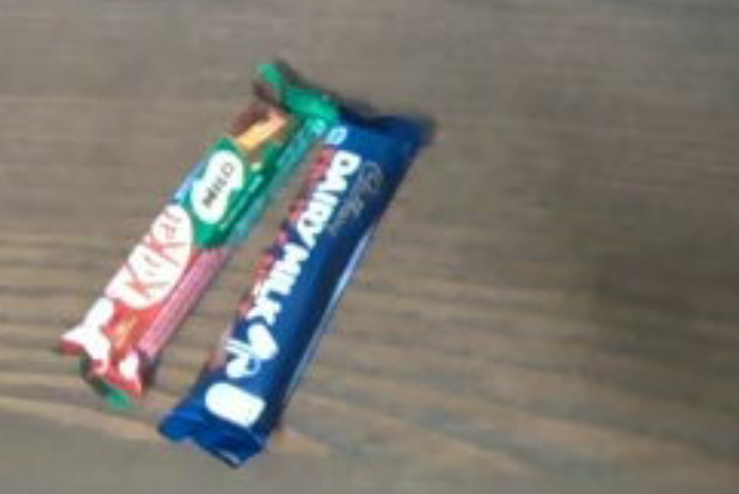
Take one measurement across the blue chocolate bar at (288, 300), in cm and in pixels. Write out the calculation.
Physical size ≈ 14.4 cm
Opposite edges: (205, 448), (392, 116)
Apparent size = √((392 − 205)² + (448 − 116)²) = 381 px
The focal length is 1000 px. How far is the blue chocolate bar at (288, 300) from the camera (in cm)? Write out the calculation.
Depth = focal length × physical size ÷ apparent size = 1000 × 14.4 ÷ 381 = 37.8 cm
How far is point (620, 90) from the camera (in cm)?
39.7
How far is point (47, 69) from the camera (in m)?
0.424
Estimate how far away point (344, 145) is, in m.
0.379
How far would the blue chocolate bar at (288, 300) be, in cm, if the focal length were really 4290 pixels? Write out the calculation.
Depth = focal length × physical size ÷ apparent size = 4290 × 14.4 ÷ 381 = 162.1 cm
